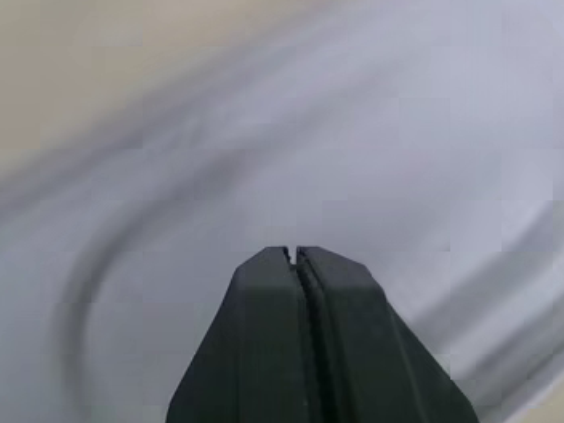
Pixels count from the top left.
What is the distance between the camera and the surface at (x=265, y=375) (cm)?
6.4 centimeters
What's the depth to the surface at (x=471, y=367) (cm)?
13.5 centimeters
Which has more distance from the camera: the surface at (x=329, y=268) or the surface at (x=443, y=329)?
The surface at (x=443, y=329)
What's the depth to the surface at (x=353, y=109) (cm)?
15.0 centimeters
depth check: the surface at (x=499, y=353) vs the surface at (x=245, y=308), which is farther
The surface at (x=499, y=353)
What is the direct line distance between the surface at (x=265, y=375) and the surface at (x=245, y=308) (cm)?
1.1 centimeters
